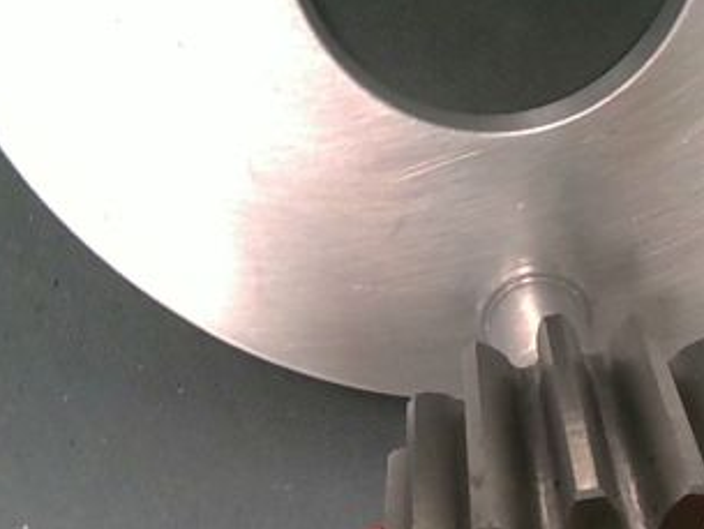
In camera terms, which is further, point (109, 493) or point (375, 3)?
point (109, 493)

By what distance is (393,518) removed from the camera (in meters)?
0.082

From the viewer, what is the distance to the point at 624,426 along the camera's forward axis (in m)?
0.075

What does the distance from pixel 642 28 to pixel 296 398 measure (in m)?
0.077

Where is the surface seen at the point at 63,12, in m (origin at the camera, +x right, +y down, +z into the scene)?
(-0.033, -0.029, 0.116)

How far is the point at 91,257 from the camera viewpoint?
0.453 ft

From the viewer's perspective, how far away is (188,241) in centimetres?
12.9

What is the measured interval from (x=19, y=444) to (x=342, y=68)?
84 mm

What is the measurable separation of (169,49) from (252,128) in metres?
0.013

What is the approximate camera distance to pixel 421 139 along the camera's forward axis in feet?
0.400

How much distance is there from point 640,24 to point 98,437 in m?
0.106

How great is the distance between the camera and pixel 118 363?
14.6 cm

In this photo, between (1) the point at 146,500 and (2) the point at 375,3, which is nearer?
(2) the point at 375,3

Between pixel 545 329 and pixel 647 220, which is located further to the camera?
pixel 647 220

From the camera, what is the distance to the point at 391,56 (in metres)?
0.122

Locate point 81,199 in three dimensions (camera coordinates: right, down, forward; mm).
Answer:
(-35, -8, 127)

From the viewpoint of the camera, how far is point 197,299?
13.3cm

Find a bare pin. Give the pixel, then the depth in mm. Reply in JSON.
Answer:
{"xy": [525, 292], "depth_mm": 126}
